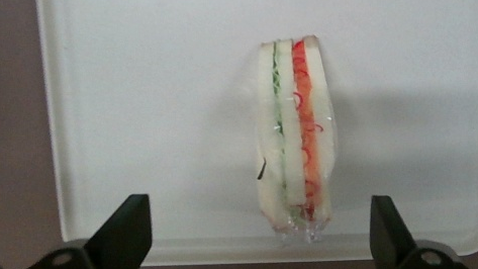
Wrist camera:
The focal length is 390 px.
Point to the tray. (149,31)
